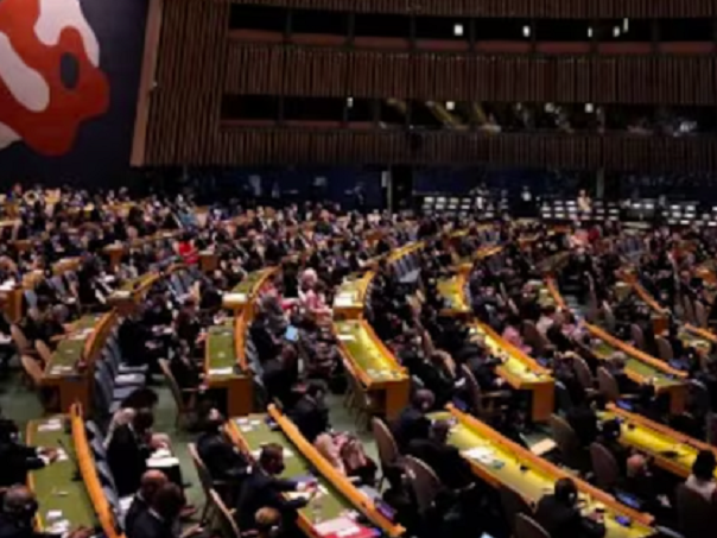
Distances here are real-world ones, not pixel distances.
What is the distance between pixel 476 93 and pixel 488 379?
20431mm

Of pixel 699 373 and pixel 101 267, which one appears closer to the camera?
pixel 699 373

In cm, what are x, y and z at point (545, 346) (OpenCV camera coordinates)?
(226, 92, 1378)

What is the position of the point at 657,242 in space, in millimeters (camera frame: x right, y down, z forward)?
(6331, -538, 23902)

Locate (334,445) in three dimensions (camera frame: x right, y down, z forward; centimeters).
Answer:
(-17, 142, 961)

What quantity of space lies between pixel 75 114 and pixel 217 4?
5.30 m

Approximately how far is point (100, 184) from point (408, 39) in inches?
379

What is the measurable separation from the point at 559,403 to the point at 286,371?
2.97 m

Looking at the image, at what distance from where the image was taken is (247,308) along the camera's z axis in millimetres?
15874

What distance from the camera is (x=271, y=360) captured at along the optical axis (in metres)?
13.1

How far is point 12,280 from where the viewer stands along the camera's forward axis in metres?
17.3

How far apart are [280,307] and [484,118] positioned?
57.5ft

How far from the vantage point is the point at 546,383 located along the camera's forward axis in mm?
12300

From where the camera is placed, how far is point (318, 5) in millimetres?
31279

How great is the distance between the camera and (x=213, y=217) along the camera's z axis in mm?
27302

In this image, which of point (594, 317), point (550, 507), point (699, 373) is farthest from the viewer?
point (594, 317)

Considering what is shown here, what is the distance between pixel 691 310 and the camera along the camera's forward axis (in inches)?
717

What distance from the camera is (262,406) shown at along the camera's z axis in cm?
1256

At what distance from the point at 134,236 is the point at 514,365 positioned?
1207cm

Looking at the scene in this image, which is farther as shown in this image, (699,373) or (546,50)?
(546,50)

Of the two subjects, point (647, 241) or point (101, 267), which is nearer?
point (101, 267)

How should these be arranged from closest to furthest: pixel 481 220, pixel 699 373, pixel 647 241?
1. pixel 699 373
2. pixel 647 241
3. pixel 481 220

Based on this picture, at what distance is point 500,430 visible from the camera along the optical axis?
11.5 meters
